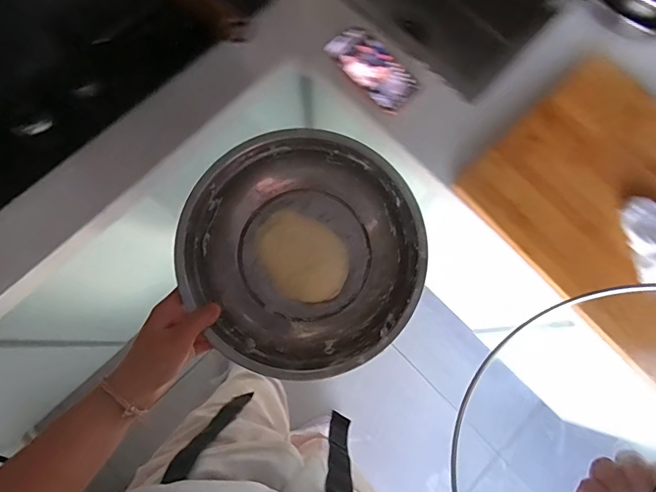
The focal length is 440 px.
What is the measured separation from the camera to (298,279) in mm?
440

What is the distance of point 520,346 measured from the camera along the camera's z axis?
1.35 m

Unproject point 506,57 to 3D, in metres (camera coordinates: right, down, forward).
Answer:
(0.309, -0.327, 0.747)

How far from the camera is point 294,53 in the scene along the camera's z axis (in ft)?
2.56

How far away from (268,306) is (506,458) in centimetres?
118.2

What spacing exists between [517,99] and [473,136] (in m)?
0.12

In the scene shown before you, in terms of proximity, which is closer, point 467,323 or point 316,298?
point 316,298

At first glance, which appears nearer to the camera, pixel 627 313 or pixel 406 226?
pixel 406 226

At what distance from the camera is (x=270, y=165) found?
18.41 inches

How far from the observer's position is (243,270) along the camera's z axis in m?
0.48

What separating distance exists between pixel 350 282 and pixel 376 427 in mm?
1083

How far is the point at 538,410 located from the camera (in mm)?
1283

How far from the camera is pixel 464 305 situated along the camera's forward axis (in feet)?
4.44

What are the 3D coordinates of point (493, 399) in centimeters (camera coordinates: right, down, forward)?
(52.7, 48.8, 139.2)

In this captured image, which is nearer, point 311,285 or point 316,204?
point 311,285

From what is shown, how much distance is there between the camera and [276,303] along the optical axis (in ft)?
1.60

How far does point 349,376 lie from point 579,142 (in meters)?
1.04

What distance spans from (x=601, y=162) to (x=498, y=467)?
1052 millimetres

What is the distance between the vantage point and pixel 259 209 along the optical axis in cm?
49.1

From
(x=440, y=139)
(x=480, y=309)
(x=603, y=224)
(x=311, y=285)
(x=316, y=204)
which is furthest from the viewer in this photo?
(x=480, y=309)

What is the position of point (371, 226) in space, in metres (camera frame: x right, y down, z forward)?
(0.049, -0.022, 0.487)

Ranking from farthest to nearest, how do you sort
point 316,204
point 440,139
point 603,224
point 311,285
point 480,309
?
1. point 480,309
2. point 440,139
3. point 603,224
4. point 316,204
5. point 311,285

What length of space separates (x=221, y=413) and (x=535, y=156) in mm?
596
